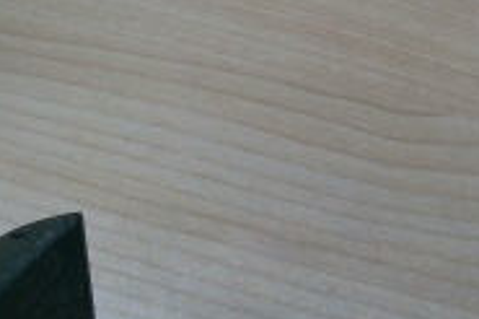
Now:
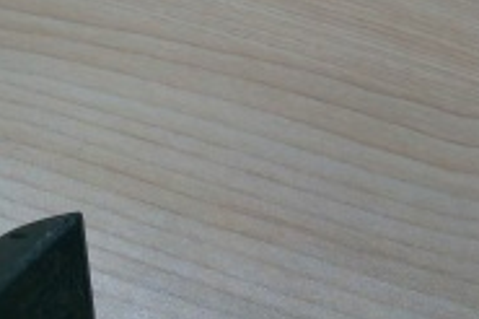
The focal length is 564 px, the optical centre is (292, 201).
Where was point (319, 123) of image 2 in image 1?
[264, 125]
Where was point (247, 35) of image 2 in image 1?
[195, 43]
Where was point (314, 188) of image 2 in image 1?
[258, 186]
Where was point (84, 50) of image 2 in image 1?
[38, 64]
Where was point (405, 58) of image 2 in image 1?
[347, 60]
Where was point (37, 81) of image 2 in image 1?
out of view
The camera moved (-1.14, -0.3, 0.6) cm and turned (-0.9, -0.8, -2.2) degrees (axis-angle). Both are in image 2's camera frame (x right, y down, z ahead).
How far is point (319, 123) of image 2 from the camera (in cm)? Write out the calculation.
Same point in image 1: (264, 125)
Lens distortion: small
Corrected for the turn = (264, 125) rotated by (0.9, 0.8, 2.2) degrees = (275, 115)
Disparity in x = 275 - 319 = -44 px
Pixels from centre = 275 - 292 = -17 px
Depth = (focal length * move right - pixels from centre * move ahead) / disparity = (564 * (-1.14) - (-17) * 0.6) / (-44) = (-642.96 - (-10.2)) / (-44) = -632.76 / (-44) = 14.4 cm
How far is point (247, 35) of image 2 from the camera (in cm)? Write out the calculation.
Same point in image 1: (195, 43)
Lens distortion: small
Corrected for the turn = (195, 43) rotated by (0.9, 0.8, 2.2) degrees = (209, 30)
Disparity in x = 209 - 247 = -38 px
Pixels from centre = 209 - 292 = -83 px
Depth = (focal length * move right - pixels from centre * move ahead) / disparity = (564 * (-1.14) - (-83) * 0.6) / (-38) = (-642.96 - (-49.8)) / (-38) = -593.16 / (-38) = 15.6 cm
